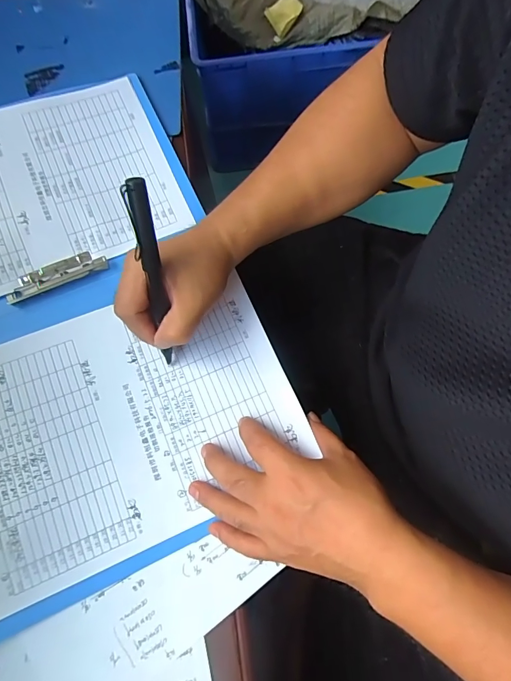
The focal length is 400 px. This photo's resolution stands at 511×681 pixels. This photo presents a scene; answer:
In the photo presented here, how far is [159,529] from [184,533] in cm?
2.0

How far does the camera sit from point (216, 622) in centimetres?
30.2

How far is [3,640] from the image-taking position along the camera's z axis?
0.976 ft

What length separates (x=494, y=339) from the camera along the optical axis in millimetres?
266

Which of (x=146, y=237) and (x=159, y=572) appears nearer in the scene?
(x=146, y=237)

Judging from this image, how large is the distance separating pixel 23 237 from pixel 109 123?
0.161 m

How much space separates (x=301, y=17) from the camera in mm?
879

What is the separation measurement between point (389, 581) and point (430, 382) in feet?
0.453

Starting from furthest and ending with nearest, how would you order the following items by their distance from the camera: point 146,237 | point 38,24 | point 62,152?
point 38,24, point 62,152, point 146,237

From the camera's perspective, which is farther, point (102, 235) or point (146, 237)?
point (102, 235)

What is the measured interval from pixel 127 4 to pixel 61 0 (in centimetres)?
8.8

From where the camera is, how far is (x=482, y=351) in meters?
0.272

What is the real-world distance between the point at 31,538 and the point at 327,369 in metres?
0.313

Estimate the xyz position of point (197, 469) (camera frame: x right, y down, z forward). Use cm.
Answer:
(-4.9, 10.9, 33.7)

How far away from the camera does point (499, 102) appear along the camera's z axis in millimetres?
224

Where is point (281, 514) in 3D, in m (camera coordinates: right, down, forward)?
(0.018, 0.121, 0.276)

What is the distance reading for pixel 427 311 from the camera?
33.0cm

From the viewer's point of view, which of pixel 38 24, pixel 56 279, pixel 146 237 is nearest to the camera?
pixel 146 237

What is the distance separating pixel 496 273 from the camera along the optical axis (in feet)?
0.809

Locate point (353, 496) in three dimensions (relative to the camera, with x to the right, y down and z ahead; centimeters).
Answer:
(6.5, 10.4, 26.7)

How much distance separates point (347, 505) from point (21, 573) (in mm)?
255

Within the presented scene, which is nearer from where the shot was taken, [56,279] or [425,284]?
[425,284]

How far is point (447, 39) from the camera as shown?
9.66 inches
